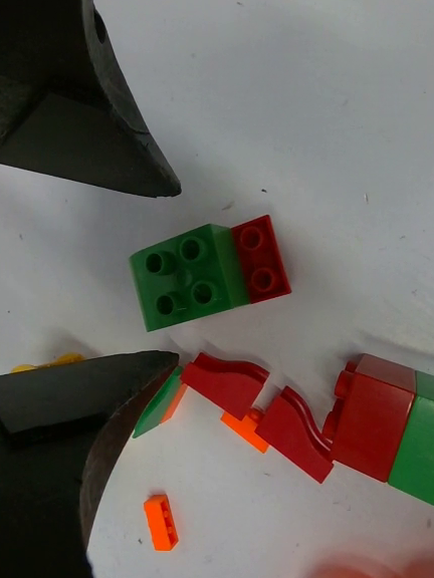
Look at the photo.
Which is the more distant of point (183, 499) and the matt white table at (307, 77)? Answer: point (183, 499)
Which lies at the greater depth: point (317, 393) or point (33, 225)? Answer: point (33, 225)
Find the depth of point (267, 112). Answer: approximately 16.8cm
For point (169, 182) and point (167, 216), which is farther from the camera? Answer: point (167, 216)
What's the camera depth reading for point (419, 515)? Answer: approximately 14.9cm
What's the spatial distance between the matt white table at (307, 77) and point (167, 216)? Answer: approximately 8.6cm
